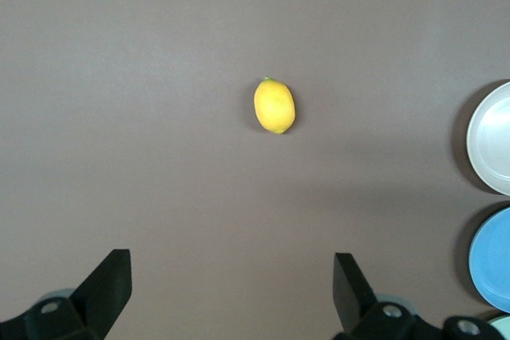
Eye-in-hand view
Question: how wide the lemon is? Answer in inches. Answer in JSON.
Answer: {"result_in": 2.5}

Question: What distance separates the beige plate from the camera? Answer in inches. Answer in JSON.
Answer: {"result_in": 22.6}

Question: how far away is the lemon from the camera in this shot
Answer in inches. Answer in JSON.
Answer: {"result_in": 20.9}

